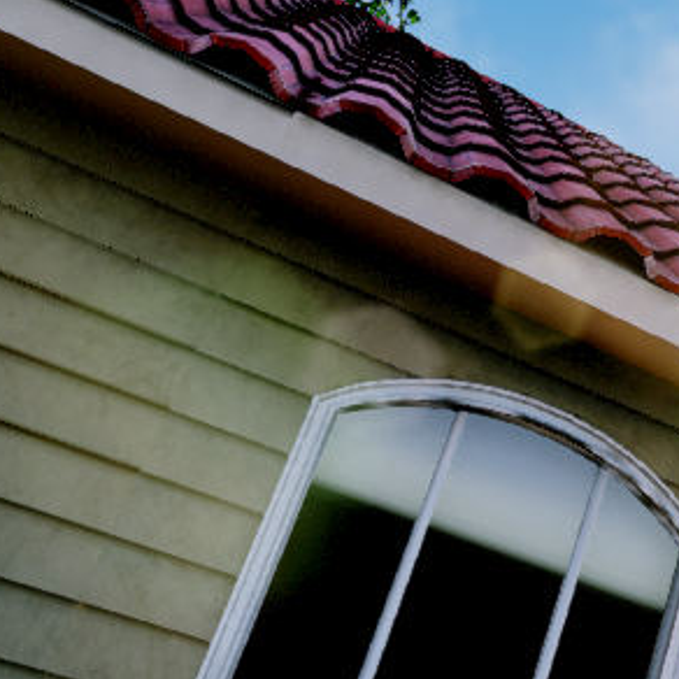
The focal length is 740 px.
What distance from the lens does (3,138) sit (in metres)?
3.15

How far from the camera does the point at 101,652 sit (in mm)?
2932

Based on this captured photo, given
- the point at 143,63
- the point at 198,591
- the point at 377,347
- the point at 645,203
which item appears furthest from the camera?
the point at 645,203

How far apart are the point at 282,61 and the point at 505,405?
1697 millimetres

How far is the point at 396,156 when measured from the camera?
9.46 ft

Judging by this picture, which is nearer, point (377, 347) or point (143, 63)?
point (143, 63)

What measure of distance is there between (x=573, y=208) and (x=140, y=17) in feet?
6.07

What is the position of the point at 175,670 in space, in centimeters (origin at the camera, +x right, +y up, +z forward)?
(-58, -123, 295)

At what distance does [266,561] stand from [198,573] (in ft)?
0.83

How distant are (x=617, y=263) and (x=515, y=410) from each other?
79 centimetres

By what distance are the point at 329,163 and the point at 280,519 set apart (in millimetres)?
1411

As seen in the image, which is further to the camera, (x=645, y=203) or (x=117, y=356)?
(x=645, y=203)

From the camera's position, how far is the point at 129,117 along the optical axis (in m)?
3.01

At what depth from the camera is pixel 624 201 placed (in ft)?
13.3

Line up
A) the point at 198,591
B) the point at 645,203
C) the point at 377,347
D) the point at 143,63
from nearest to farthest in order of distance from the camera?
the point at 143,63 < the point at 198,591 < the point at 377,347 < the point at 645,203

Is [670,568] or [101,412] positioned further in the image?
[670,568]

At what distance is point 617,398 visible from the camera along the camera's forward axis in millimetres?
3326

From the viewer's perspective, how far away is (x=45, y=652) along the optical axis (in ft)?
9.54

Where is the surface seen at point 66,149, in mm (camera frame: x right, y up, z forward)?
(-1041, 753, 3166)

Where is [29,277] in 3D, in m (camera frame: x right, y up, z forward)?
(-1.14, 0.24, 3.08)

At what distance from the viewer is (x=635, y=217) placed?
3.80 m

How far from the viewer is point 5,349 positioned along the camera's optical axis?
3.05 metres

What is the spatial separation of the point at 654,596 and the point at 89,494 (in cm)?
247
